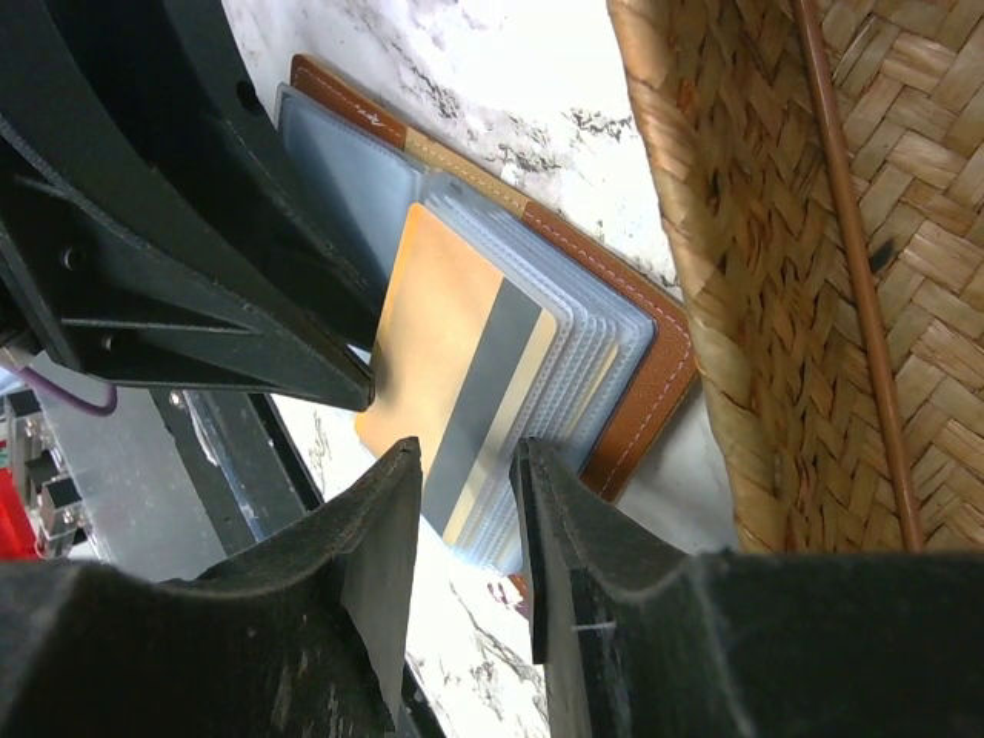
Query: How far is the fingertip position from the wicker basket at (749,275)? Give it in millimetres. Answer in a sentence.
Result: Measured at the fingertips, my distance to the wicker basket at (749,275) is 90 mm.
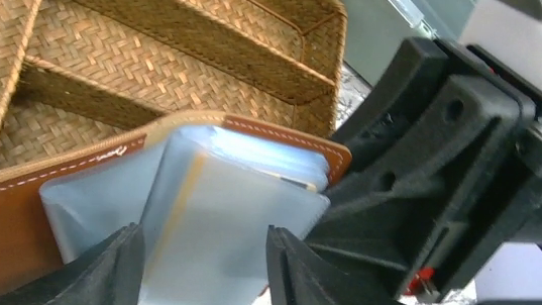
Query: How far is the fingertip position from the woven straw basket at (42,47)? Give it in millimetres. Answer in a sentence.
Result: Measured at the fingertips, my distance to the woven straw basket at (42,47) is 217 mm.
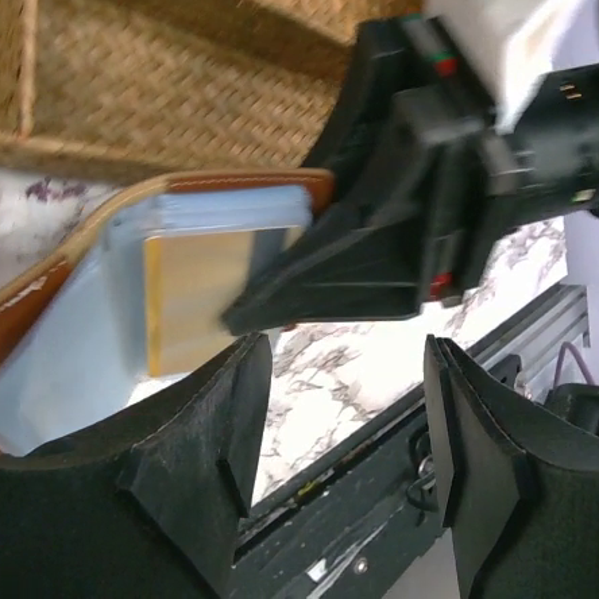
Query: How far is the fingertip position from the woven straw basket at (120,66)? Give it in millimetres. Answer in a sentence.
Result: Measured at the fingertips, my distance to the woven straw basket at (120,66) is 199 mm.
